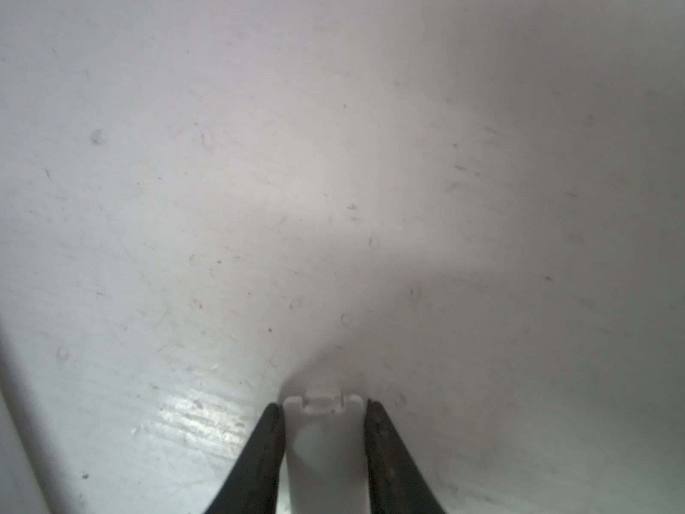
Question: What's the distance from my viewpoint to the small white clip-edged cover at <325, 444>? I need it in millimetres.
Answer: about 87mm

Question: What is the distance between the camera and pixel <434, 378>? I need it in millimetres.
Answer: about 98mm

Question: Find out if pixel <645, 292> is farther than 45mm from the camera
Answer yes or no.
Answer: yes

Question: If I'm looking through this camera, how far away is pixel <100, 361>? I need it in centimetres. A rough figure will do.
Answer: about 9cm

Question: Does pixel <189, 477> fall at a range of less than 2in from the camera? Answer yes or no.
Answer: no

